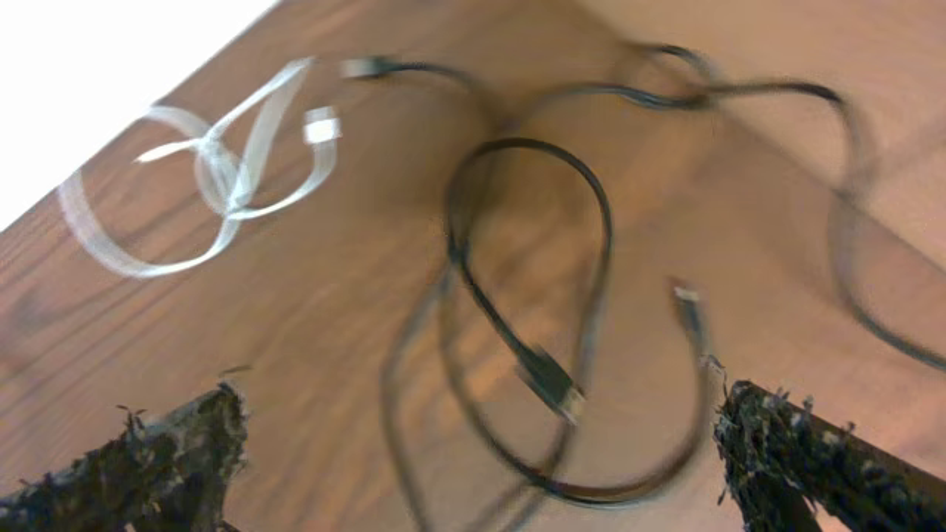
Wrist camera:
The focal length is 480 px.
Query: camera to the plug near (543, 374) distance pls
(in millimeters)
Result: 287 millimeters
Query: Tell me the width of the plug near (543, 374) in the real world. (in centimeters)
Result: 2 centimeters
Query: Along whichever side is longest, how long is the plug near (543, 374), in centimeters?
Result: 5 centimeters
